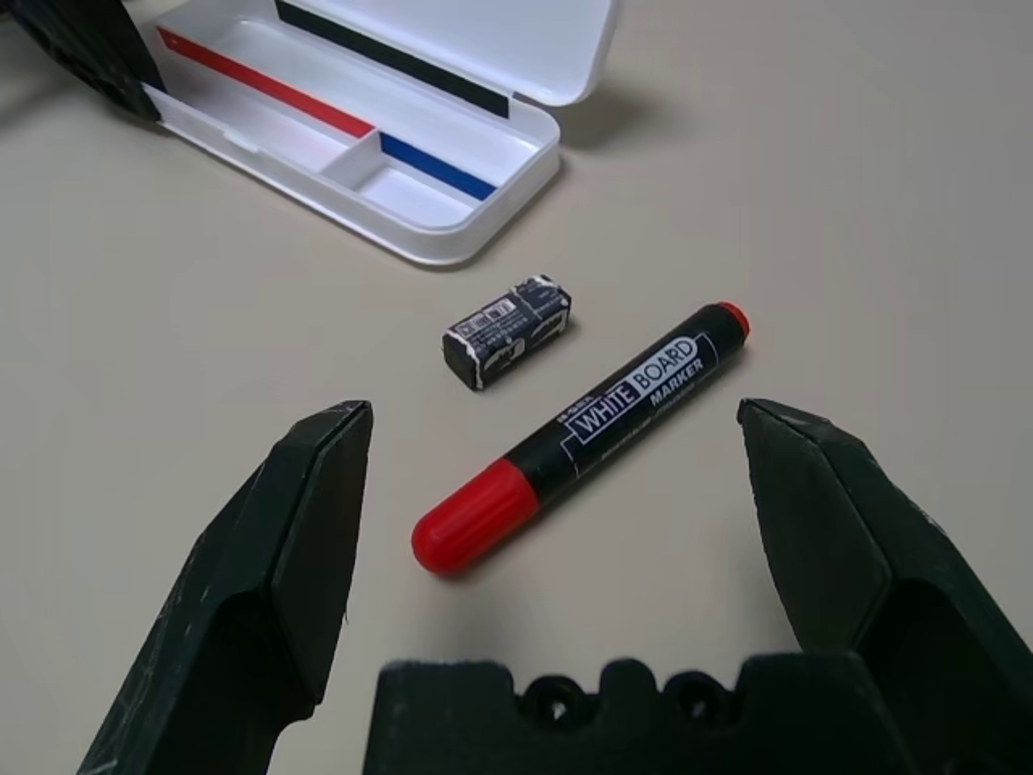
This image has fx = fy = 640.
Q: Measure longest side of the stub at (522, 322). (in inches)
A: 1.8 in
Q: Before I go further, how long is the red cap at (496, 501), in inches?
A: 1.3 in
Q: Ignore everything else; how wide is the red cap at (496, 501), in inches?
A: 0.7 in
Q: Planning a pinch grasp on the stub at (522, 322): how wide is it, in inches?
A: 0.8 in
